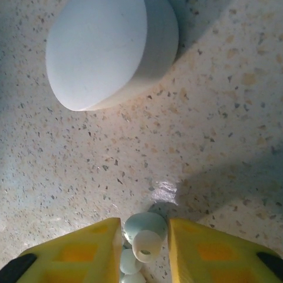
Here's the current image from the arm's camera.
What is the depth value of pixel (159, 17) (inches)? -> About 2.8 in.
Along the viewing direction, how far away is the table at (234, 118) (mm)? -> About 79 mm.
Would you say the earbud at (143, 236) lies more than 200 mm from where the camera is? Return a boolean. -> False
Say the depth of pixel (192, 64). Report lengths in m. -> About 0.086 m.
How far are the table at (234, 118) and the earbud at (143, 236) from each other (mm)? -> About 58 mm.
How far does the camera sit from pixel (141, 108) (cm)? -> About 10.4 cm.
